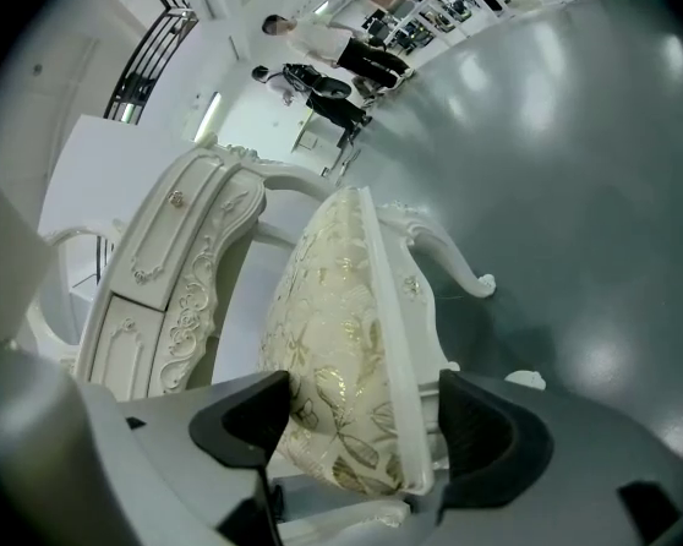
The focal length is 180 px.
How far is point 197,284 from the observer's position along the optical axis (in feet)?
1.026

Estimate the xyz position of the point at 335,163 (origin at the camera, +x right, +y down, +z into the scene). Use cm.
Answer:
(-11.3, -174.6, 274.6)

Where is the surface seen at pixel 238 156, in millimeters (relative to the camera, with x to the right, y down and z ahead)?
(-292, -326, 446)

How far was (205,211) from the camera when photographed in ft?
1.102

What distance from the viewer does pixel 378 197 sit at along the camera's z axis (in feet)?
3.398

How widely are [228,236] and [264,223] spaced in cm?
43.1

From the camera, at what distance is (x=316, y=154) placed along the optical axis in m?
2.590

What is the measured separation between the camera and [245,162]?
0.445m

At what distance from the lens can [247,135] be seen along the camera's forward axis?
8.233 feet

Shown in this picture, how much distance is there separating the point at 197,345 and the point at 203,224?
235mm

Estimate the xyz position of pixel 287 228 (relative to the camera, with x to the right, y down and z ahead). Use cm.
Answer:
(-25.7, -21.0, 85.5)

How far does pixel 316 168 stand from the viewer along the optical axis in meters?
3.037

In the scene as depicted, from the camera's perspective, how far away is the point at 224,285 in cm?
63.7

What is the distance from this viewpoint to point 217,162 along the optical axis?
0.382 m

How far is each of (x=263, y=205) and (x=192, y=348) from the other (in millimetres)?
353

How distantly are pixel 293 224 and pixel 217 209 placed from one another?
1.757 ft
